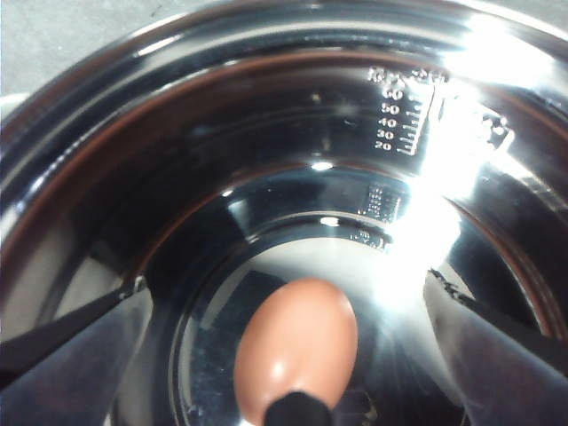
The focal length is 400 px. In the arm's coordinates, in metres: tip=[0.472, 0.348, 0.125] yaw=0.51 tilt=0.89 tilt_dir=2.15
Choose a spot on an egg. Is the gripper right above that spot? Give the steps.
Egg: pixel (297, 351)
Where the gripper would land: (294, 301)
Gap right in the picture ≈ 0.002 m
Gap up in the picture ≈ -0.017 m
Picture right, in the arm's axes = (cos(yaw), sin(yaw)) = (cos(0.51), sin(0.51)) = (0.873, 0.488)
Picture up, in the arm's axes = (-sin(yaw), cos(yaw)) = (-0.488, 0.873)
Move = gap right × picture right + gap up × picture up = 0.002 × (0.873, 0.488) + (-0.017) × (-0.488, 0.873) = (0.010, -0.014) m
Goal = tip + move = (0.472, 0.348) + (0.010, -0.014) = (0.482, 0.334) m
Distance to move = √(0.010² + (-0.014)²) = 0.017 m
Lined up (within 0.02 m)? 0.017 < 0.02, so yes
